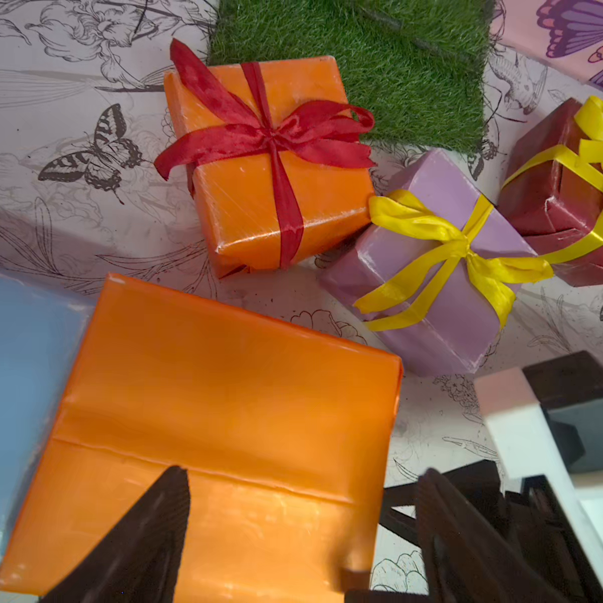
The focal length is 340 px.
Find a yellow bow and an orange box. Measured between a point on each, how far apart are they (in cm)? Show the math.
Yellow bow: pixel (399, 212), depth ≈ 25.6 cm
Orange box: pixel (208, 388), depth ≈ 18.0 cm
Gap across the image ≈ 16.2 cm
Depth gap = 25.6 - 18.0 = 7.6 cm
Distance = sqrt(gap across the image^2 + depth gap^2) = sqrt(16.2^2 + 7.6^2) = 17.9 cm
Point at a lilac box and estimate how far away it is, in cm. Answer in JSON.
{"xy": [443, 346], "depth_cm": 25.9}
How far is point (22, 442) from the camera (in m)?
0.178
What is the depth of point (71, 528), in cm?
15.7
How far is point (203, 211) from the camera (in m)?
0.240
